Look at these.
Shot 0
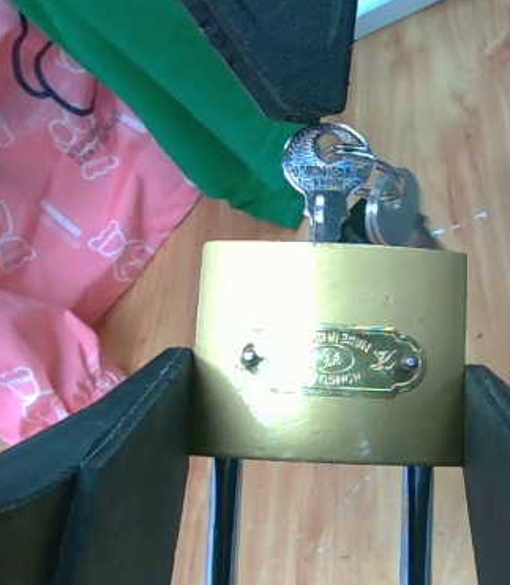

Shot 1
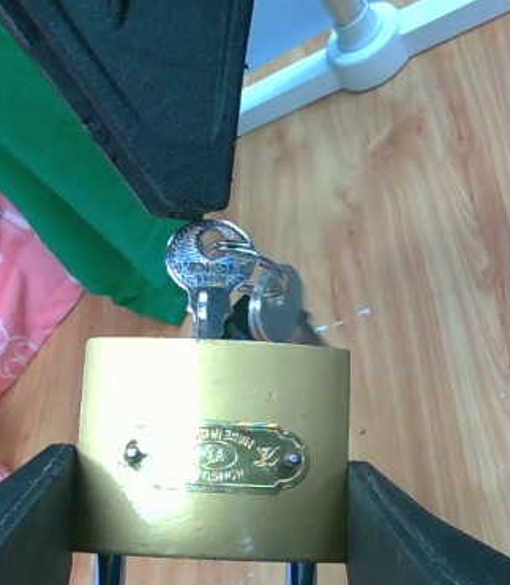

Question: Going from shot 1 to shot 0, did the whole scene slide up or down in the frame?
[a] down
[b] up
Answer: b

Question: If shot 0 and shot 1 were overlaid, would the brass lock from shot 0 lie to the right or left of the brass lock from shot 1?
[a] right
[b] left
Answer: a

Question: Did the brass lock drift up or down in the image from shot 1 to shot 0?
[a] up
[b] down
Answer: a

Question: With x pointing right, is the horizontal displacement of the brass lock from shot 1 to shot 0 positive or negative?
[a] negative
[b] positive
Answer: b

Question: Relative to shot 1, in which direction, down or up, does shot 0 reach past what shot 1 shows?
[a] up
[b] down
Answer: b

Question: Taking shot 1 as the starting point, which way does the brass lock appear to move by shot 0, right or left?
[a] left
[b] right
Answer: b

